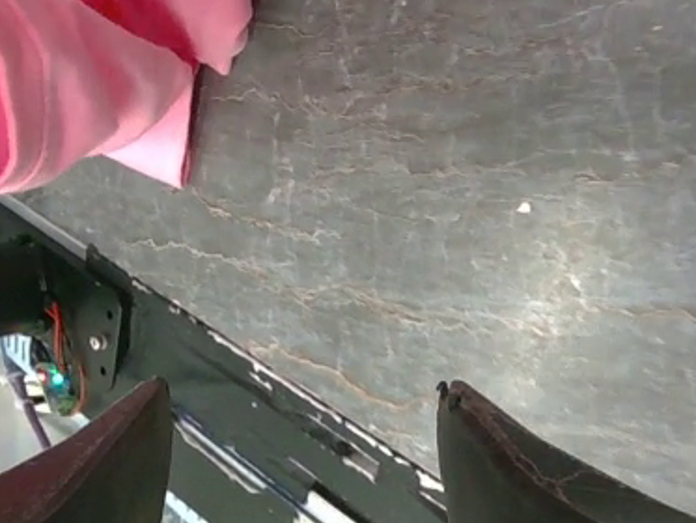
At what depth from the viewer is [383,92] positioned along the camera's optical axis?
309 millimetres

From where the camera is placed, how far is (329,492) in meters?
0.35

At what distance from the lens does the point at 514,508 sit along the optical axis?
0.09m

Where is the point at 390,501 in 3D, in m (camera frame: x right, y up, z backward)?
(0.020, -0.112, -0.333)

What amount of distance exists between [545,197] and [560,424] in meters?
0.09

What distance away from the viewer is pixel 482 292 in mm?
292

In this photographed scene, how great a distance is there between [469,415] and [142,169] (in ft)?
1.02

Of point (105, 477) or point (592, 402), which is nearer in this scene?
point (105, 477)

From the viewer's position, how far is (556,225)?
27.0 cm

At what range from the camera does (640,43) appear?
24.7 centimetres

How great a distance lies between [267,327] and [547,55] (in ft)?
0.60

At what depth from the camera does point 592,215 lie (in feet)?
0.86

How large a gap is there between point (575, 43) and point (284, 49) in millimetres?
135

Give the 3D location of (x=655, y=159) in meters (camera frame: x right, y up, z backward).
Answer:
(0.101, 0.033, -0.247)

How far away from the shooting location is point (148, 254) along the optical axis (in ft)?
1.38

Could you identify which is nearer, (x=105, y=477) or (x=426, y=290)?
(x=105, y=477)

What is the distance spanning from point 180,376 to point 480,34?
24.9 cm

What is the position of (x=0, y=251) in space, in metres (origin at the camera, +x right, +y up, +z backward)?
(-0.221, 0.007, -0.454)

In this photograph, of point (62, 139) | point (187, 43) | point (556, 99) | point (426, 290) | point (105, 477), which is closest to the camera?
point (105, 477)

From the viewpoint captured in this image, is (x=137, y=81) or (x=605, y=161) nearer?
(x=605, y=161)

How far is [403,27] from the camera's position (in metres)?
0.30

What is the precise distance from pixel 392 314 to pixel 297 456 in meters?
0.10

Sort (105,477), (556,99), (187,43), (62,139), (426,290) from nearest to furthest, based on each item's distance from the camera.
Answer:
(105,477) < (62,139) < (556,99) < (426,290) < (187,43)
